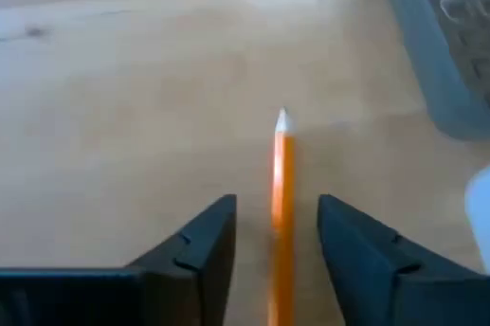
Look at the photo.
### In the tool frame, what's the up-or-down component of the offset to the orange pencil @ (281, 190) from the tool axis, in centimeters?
Up: 0.5 cm

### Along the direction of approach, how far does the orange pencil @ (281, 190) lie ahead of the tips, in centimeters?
0.8 cm

